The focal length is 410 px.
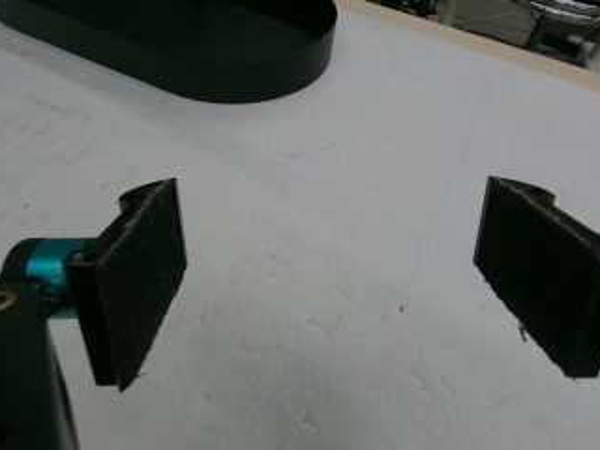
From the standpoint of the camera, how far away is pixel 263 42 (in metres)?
0.316

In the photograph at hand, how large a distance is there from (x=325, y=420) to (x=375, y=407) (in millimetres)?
20

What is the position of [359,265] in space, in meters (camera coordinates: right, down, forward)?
(0.028, 0.019, 0.192)

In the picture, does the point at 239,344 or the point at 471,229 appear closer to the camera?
the point at 239,344

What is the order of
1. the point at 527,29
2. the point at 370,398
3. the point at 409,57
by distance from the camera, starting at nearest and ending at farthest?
the point at 370,398, the point at 409,57, the point at 527,29

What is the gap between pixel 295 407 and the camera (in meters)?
0.150

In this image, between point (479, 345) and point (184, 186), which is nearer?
point (479, 345)

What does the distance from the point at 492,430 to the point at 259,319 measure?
0.097 meters

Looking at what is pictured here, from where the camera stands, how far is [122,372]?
76mm

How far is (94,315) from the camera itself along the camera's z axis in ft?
0.236

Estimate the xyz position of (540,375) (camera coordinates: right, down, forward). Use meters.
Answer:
(0.097, 0.061, 0.164)

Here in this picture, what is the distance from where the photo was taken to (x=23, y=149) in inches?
8.83

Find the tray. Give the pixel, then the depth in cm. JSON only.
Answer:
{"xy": [184, 38], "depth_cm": 31.0}

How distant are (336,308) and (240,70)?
15.6 cm

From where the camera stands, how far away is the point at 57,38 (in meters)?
0.284

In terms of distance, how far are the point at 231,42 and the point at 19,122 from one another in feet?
0.517

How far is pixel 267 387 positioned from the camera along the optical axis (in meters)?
0.153

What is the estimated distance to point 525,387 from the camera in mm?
160
